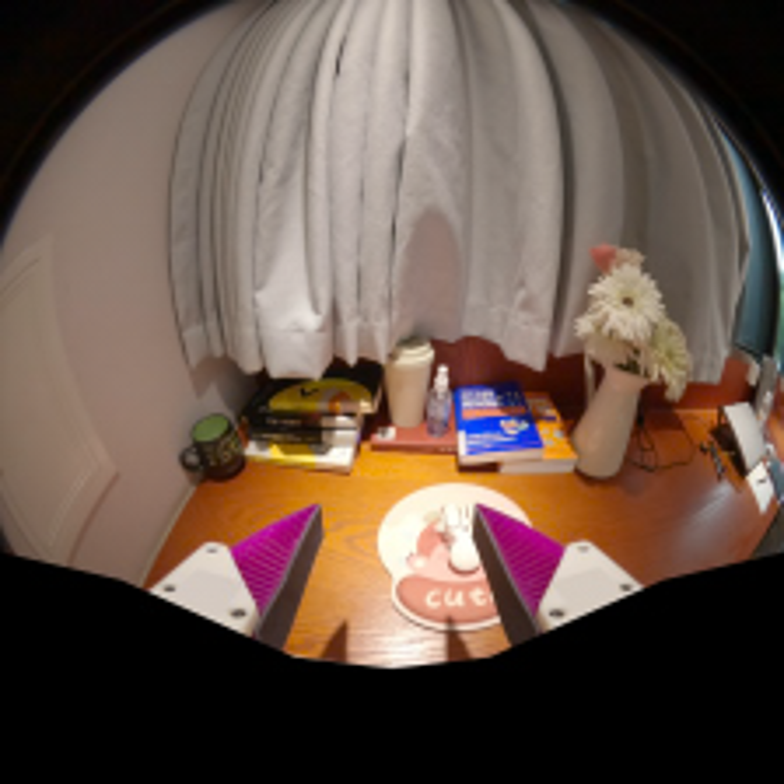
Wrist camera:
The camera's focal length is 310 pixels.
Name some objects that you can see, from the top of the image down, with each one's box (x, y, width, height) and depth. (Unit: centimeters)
1. white flower: [616, 248, 28, 22], 30.4 cm
2. white flower: [578, 262, 87, 84], 29.5 cm
3. white flower: [574, 312, 24, 28], 37.2 cm
4. white flower: [584, 332, 50, 36], 34.6 cm
5. beige cup: [385, 336, 49, 91], 50.6 cm
6. yellow black book: [242, 360, 143, 67], 58.6 cm
7. white vase: [570, 364, 78, 116], 43.8 cm
8. clear spray bottle: [427, 364, 25, 74], 51.5 cm
9. blue book: [455, 382, 87, 84], 53.6 cm
10. orange book: [500, 392, 78, 80], 47.8 cm
11. orange book: [371, 406, 87, 49], 56.4 cm
12. dark green mug: [178, 413, 67, 67], 45.6 cm
13. black cable: [626, 413, 70, 59], 50.5 cm
14. pink white placemat: [378, 483, 150, 147], 31.2 cm

